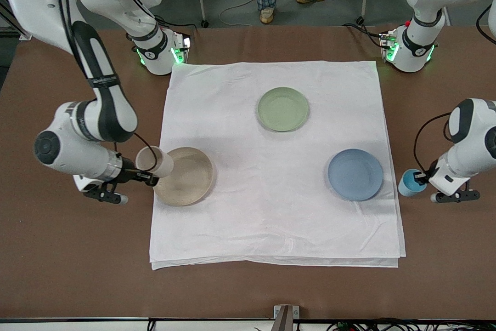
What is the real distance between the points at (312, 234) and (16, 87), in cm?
141.1
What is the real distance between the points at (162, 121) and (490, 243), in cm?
130.3
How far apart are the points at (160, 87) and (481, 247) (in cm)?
139.0
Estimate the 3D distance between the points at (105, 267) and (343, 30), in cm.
136.2
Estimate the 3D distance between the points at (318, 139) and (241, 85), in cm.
39.7
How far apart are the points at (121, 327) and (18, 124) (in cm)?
92.9
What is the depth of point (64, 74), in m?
1.31
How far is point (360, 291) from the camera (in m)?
0.98
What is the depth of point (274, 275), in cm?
100.5
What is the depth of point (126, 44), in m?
1.35
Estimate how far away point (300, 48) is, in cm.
132.2
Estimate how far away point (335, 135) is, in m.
1.17
